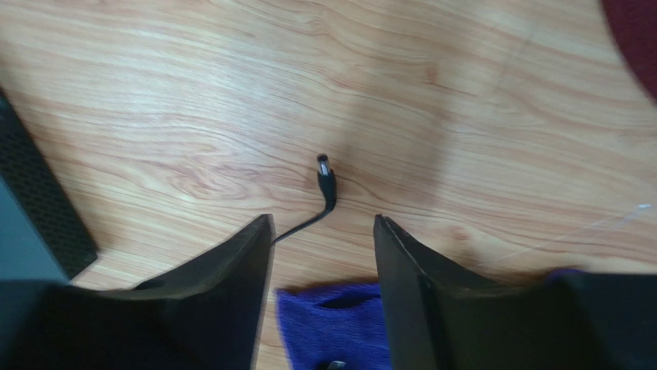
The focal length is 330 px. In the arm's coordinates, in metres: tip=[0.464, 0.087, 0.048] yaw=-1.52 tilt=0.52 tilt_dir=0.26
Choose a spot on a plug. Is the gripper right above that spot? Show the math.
Plug: at (327, 179)
Going straight down, the gripper lands at: (329, 198)
Gap right in the image ~ 0.000 m
Gap up in the image ~ 0.011 m
Image right, in the arm's axes = (cos(yaw), sin(yaw)) = (cos(-1.52), sin(-1.52)) = (0.051, -0.999)
Image up, in the arm's axes = (-sin(yaw), cos(yaw)) = (0.999, 0.051)
Move = gap right * image right + gap up * image up = 0.000 * (0.051, -0.999) + 0.011 * (0.999, 0.051) = (0.011, 0.001) m
Target = tip + move = (0.464, 0.087) + (0.011, 0.001) = (0.475, 0.088) m
Length of the move = sqrt(0.011**2 + 0.001**2) = 0.011 m
Lined up (within 0.02 m)? 0.011 < 0.02, so yes
